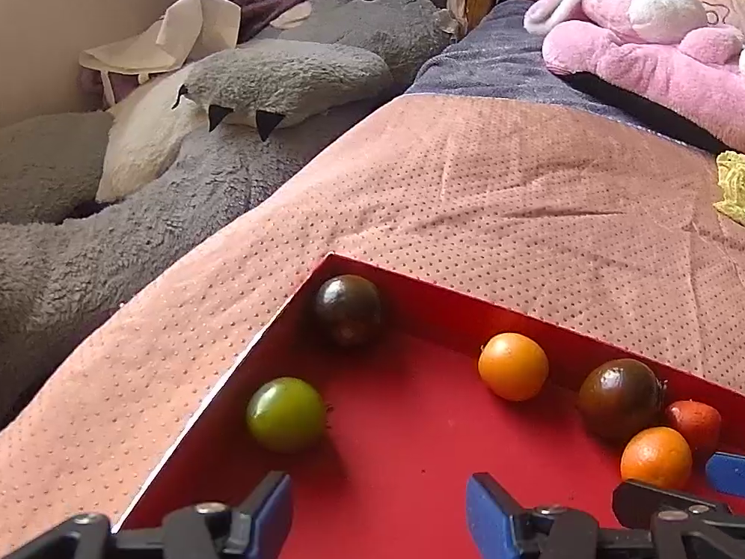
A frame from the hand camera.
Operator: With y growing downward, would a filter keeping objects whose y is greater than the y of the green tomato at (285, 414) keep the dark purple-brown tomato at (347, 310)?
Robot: No.
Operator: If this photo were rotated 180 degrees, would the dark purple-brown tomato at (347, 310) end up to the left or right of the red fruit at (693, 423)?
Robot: Right.
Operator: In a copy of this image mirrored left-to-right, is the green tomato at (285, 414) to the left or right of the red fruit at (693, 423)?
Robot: Right.
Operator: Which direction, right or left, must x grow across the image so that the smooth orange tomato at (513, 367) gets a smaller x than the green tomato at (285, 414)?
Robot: Left.
